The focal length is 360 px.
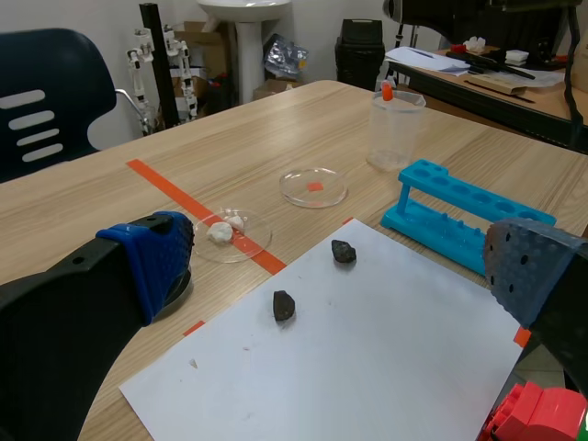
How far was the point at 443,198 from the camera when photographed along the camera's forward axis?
360mm

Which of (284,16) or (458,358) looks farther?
(284,16)

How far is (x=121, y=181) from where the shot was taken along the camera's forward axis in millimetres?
493

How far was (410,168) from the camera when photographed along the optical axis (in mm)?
393

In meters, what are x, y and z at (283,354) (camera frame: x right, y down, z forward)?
(-0.011, 0.103, 0.294)

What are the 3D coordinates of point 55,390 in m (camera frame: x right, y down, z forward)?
(-0.045, 0.031, 0.067)

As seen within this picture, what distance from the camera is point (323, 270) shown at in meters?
0.37

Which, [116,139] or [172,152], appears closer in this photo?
[172,152]

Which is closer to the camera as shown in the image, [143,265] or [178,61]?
[143,265]

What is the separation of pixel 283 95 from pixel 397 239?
1.614ft

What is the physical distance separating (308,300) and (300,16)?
8.349 ft

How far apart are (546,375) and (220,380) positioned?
0.26 metres

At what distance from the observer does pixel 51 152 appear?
1.03 m

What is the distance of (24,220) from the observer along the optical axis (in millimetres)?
420

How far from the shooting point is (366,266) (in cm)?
37.6

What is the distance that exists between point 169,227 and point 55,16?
1916mm

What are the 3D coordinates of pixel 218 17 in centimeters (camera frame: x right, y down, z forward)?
(-48.2, -128.0, 218.6)

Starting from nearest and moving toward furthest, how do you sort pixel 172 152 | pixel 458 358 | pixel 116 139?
1. pixel 458 358
2. pixel 172 152
3. pixel 116 139

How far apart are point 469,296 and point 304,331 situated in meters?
0.17

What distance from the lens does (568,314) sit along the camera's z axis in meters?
0.08

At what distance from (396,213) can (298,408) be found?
0.822ft

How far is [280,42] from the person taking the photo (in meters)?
2.38

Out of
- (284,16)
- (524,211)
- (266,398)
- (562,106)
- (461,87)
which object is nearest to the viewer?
(266,398)
